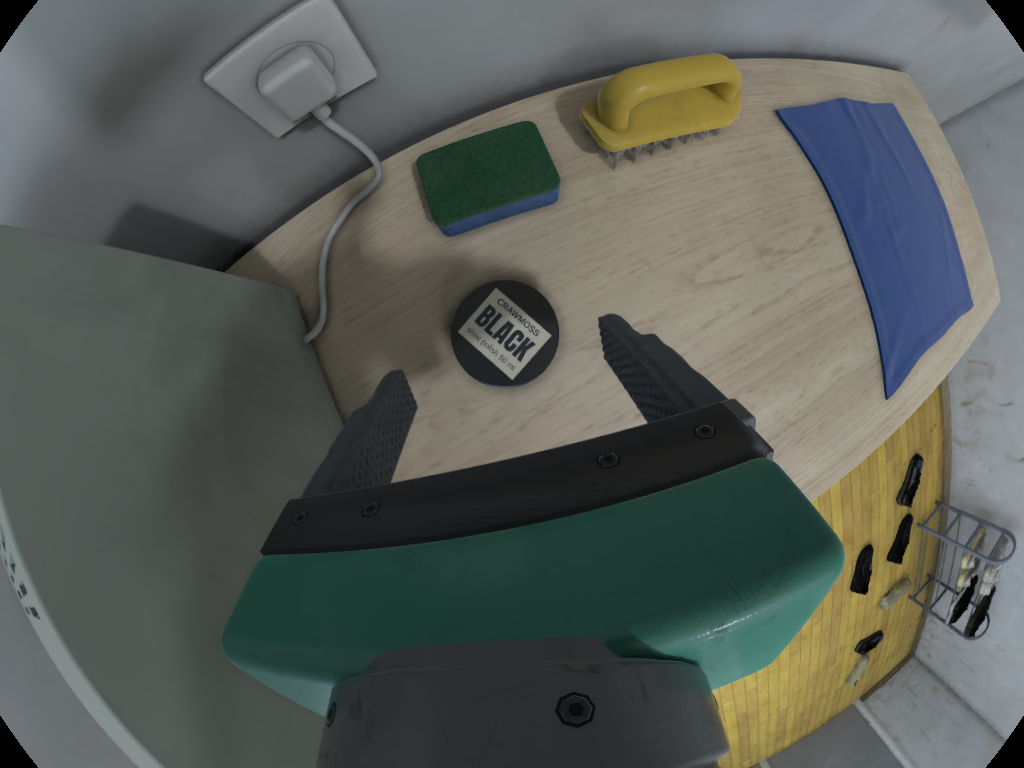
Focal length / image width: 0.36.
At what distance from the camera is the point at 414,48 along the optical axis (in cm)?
16.8

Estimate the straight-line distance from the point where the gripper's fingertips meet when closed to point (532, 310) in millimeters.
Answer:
74

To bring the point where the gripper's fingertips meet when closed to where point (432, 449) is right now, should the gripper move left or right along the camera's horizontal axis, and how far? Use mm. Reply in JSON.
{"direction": "left", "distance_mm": 58}

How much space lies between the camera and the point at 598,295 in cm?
26.3

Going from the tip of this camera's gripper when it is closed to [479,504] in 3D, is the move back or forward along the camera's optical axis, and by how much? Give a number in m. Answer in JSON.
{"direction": "back", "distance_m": 0.119}

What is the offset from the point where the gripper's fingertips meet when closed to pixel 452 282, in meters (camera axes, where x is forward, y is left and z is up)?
(0.084, 0.041, 0.067)

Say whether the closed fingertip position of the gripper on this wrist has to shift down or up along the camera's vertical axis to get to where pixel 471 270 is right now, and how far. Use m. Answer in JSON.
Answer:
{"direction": "up", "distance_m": 0.075}

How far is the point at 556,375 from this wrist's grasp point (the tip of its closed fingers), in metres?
0.092

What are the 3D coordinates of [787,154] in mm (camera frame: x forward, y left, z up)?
(239, -271, 226)

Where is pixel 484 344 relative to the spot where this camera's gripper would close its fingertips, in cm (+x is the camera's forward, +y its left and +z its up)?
(6.4, 1.4, 1.7)

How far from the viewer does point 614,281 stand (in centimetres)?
26.2

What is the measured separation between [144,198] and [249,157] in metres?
0.090

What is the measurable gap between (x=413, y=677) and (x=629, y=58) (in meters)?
0.418

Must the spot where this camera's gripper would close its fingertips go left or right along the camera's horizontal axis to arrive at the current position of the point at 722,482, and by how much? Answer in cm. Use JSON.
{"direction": "right", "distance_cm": 3.9}

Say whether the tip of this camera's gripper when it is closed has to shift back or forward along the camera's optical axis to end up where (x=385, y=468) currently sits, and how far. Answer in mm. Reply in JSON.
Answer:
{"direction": "back", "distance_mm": 48}

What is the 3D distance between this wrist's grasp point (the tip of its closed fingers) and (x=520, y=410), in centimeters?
9.3

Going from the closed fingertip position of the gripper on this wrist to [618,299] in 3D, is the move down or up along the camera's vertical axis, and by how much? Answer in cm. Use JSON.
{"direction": "up", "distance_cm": 5.3}

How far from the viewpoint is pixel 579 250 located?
26.2cm

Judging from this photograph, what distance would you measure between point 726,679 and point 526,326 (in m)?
0.224

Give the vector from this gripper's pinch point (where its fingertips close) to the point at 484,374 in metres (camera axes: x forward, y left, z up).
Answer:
(0.065, 0.015, -0.004)
